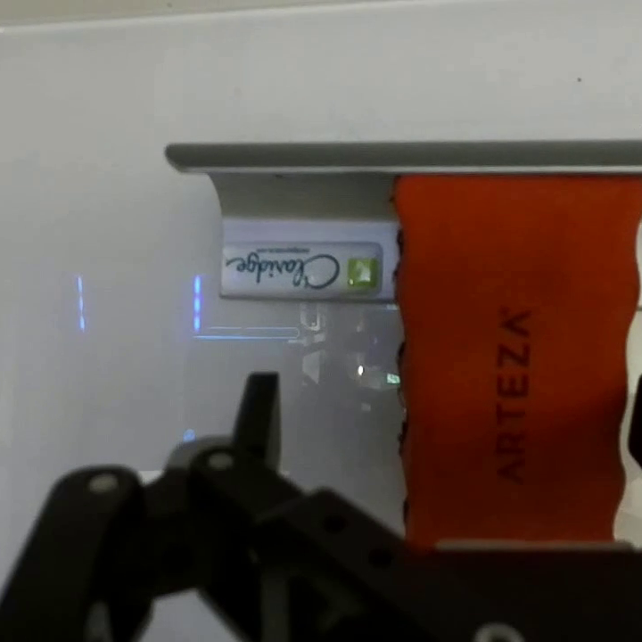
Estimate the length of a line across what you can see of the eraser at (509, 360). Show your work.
Actual size ~ 5.1 cm
Edges: (400, 360), (625, 360)
Size in pixels = 625 - 400 = 225 px
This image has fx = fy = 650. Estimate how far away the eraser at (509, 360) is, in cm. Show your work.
Depth = focal length * actual size / size in pixels = 650 * 5.1 / 225 = 14.7 cm
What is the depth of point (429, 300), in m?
0.153
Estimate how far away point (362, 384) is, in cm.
21.5
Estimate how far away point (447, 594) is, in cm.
7.6
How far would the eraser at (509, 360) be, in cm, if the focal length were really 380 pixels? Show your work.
Depth = focal length * actual size / size in pixels = 380 * 5.1 / 225 = 8.6 cm
